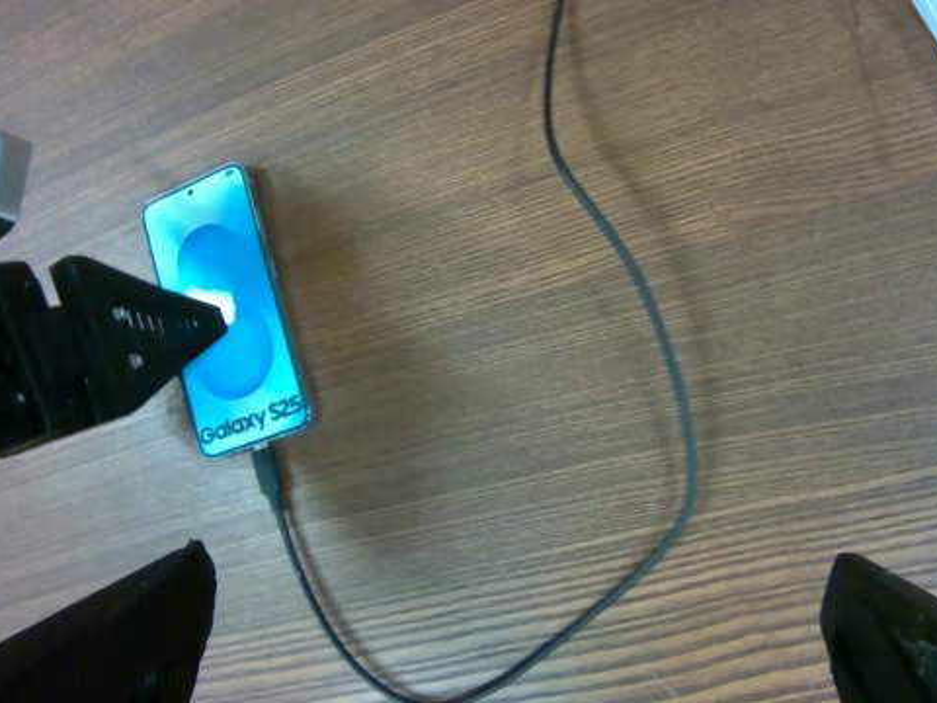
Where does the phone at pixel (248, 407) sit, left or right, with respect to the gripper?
left
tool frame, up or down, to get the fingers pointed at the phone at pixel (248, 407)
down
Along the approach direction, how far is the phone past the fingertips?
about 0.21 m
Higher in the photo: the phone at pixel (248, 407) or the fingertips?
the phone at pixel (248, 407)
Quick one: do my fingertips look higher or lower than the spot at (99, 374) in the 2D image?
lower
